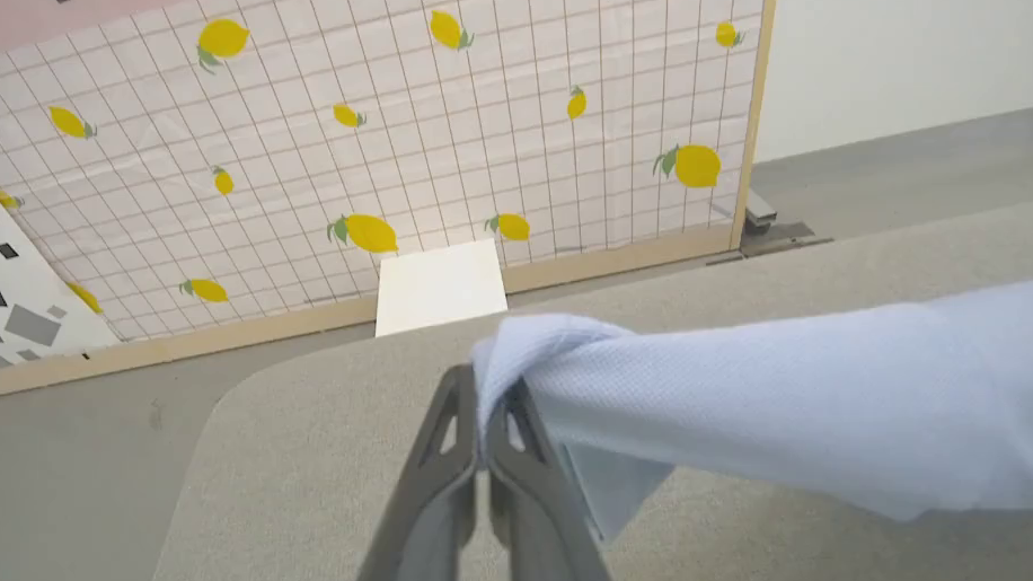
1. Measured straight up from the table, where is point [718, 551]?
Its height is 0.0cm.
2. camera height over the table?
It's 35.2cm up.
